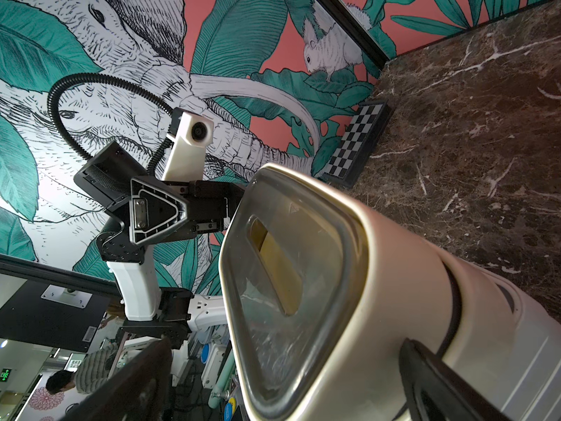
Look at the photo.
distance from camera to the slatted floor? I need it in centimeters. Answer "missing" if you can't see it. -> missing
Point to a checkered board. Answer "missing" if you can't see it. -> 357,141
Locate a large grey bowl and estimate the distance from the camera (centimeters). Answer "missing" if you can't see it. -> missing
